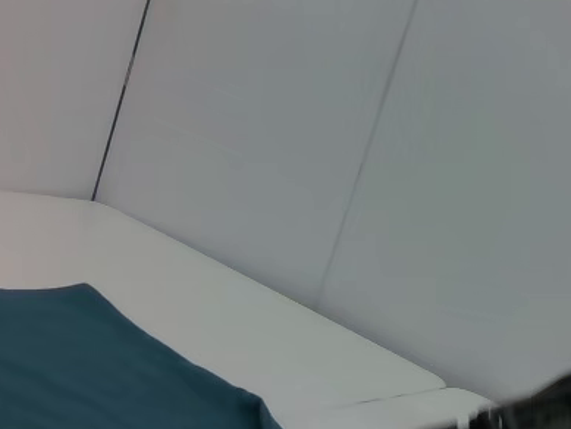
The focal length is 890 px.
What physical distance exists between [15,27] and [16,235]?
27.1 centimetres

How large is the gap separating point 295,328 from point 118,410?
35.5 centimetres

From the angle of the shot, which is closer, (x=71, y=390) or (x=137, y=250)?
(x=71, y=390)

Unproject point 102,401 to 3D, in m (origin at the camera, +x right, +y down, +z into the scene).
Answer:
(-0.115, 0.118, 0.570)

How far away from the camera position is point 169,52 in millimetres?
1163

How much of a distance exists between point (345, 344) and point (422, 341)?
0.271 feet

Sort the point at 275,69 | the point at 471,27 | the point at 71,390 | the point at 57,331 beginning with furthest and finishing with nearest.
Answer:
the point at 275,69
the point at 471,27
the point at 57,331
the point at 71,390

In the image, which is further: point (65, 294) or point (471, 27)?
point (471, 27)

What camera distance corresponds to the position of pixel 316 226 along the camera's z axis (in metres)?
1.01

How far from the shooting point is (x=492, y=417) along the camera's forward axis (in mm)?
416

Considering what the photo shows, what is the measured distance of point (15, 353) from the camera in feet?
2.00

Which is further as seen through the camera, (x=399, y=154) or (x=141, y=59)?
(x=141, y=59)

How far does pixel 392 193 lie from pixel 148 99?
38.6 cm

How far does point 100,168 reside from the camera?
1218mm

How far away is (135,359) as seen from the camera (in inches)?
25.95

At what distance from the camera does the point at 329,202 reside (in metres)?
1.00

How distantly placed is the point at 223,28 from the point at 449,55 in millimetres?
312

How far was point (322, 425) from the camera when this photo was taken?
2.166ft

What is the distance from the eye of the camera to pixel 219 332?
80.9 centimetres

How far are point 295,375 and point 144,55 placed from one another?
58.4cm

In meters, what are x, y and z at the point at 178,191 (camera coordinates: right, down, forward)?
(-0.135, -0.029, 1.139)

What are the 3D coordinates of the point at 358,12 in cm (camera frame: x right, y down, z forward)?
(8.2, -22.6, 100.4)

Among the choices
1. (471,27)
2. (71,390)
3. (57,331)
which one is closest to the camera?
(71,390)
